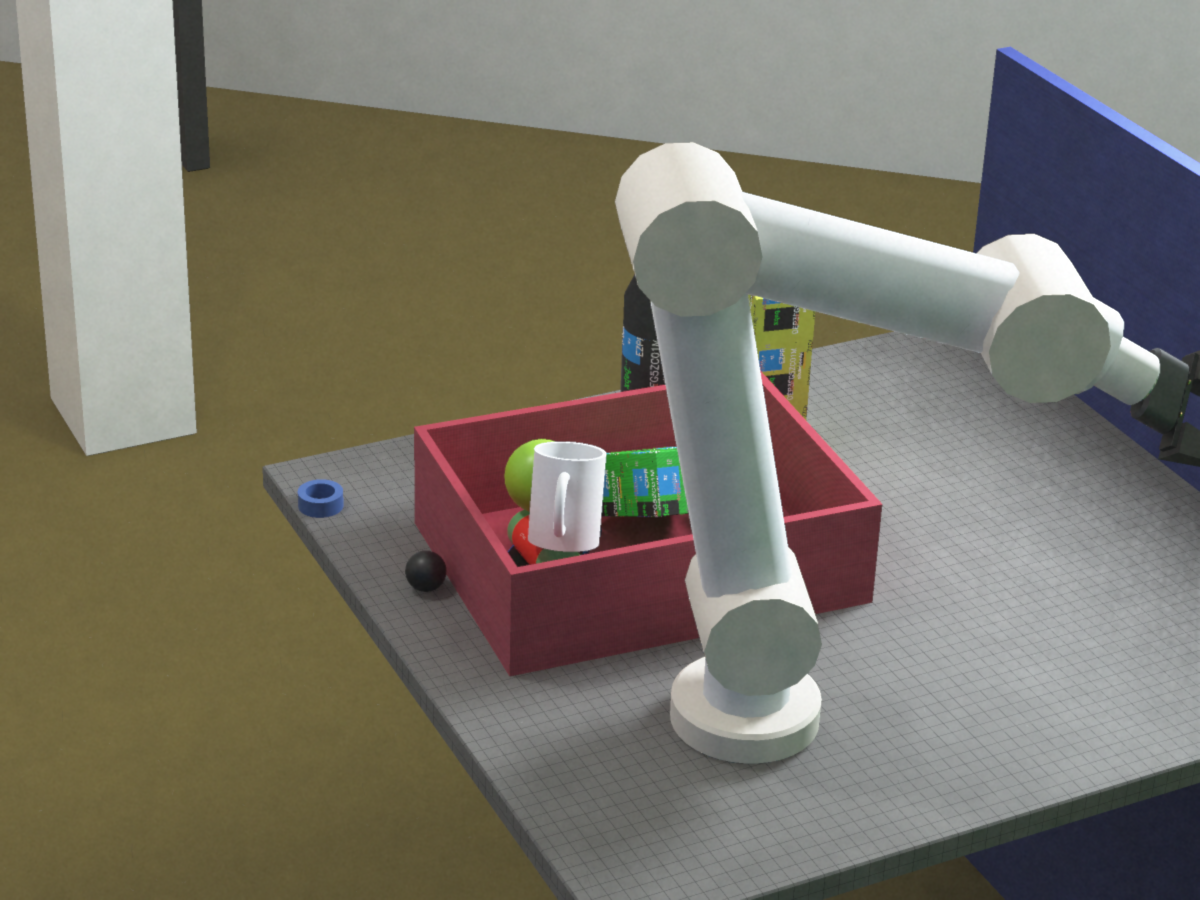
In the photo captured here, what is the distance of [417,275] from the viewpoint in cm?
501.5

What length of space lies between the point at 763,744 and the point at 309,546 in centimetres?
61.1

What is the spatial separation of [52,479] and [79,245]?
40.8 centimetres

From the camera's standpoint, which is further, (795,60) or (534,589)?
(795,60)

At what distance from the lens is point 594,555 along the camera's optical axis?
99.38 inches

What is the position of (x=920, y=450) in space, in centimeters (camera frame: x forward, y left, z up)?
(295.7, -36.6, -0.1)

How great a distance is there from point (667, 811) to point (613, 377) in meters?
2.356

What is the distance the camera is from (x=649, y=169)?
7.278ft

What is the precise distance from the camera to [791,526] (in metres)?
2.593

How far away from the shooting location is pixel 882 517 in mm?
2829

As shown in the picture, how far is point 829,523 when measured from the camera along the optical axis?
8.561 feet

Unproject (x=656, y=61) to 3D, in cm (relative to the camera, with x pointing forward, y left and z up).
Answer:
(550.6, -12.0, 82.6)

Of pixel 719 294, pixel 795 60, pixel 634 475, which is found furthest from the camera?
pixel 795 60

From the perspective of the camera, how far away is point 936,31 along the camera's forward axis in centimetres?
532.8

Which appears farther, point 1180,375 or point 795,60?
point 795,60

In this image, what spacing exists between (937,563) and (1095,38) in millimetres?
2757

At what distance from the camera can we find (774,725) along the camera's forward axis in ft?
7.993
